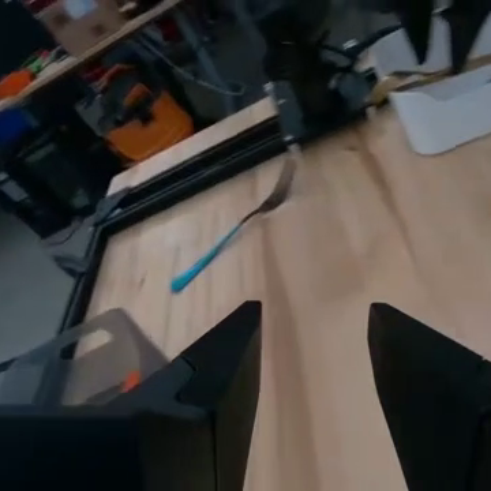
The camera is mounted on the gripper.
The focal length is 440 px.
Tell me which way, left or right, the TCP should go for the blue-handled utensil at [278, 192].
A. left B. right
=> A
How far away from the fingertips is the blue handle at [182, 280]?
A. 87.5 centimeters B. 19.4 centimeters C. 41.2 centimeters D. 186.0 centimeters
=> C
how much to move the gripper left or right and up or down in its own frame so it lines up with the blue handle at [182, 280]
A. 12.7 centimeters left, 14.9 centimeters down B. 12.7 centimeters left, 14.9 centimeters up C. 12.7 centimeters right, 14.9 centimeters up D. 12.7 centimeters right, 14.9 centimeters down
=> A
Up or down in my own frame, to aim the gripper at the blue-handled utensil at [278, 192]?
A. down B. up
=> A
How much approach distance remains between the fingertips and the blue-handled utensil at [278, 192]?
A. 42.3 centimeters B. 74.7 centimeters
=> A
